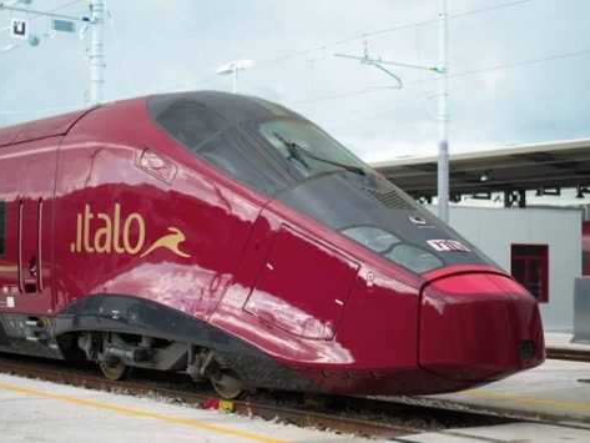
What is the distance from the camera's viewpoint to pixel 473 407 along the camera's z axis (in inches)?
416

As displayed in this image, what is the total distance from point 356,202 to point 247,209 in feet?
3.33

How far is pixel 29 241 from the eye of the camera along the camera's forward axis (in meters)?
12.4

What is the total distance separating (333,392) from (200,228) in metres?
2.10

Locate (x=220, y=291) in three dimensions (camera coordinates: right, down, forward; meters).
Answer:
(-0.70, 0.66, 9.52)

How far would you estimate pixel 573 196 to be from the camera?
2006 inches

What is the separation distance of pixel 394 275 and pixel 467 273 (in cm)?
73

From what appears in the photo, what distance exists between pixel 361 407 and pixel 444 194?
42.7ft

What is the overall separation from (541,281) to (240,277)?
24.4 metres

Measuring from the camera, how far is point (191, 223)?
393 inches

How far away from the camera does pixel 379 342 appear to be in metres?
8.49

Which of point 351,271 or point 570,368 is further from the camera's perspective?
point 570,368

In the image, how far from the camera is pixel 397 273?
853 cm

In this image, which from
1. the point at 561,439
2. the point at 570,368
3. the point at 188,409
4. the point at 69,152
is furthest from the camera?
the point at 570,368

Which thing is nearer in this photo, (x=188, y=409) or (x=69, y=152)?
(x=188, y=409)

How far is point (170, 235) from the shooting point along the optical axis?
10.2 m

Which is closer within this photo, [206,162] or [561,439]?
[561,439]

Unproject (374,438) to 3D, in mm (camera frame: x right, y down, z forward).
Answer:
(655, 1781, 8357)

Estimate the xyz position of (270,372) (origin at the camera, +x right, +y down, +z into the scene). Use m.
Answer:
(-0.22, 1.35, 9.08)

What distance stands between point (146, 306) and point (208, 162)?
1576 mm

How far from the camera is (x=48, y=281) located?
39.0 ft

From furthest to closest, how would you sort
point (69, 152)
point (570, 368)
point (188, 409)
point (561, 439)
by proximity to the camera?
point (570, 368)
point (69, 152)
point (188, 409)
point (561, 439)

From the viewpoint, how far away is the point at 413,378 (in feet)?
28.3
